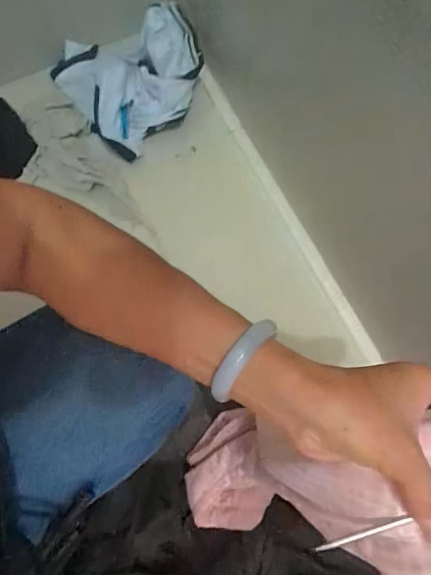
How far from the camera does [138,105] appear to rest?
2.441 feet

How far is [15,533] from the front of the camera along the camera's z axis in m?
0.32

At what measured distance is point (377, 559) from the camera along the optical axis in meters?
0.27

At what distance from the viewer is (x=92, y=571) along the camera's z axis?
489 millimetres

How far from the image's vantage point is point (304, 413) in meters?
0.23

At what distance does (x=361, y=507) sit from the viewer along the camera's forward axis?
0.854 ft

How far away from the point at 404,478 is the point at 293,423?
0.208 ft

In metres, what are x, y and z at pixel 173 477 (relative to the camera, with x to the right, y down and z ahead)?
(-0.056, 0.253, 0.555)

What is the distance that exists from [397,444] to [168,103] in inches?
26.15

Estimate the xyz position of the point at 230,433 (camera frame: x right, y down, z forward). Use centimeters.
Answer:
(1.9, 18.0, 51.4)

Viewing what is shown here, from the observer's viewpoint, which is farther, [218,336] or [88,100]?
[88,100]

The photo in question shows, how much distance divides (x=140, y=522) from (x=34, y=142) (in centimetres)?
63.7

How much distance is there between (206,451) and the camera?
531 millimetres

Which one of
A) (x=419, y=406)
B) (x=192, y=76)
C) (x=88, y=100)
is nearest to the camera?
(x=419, y=406)

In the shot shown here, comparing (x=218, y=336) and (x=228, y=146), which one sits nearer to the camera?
(x=218, y=336)

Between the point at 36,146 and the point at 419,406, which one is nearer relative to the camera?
the point at 419,406

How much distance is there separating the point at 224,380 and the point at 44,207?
6.81 inches

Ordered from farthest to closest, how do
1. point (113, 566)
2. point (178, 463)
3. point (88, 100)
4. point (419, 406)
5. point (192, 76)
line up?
point (88, 100) → point (192, 76) → point (178, 463) → point (113, 566) → point (419, 406)

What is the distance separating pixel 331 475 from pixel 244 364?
0.10 m

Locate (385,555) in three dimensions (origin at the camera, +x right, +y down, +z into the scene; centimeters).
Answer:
(10.9, 17.2, 26.8)

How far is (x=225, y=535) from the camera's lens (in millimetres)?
538

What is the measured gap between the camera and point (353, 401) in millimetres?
223

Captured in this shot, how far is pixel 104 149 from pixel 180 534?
23.92 inches
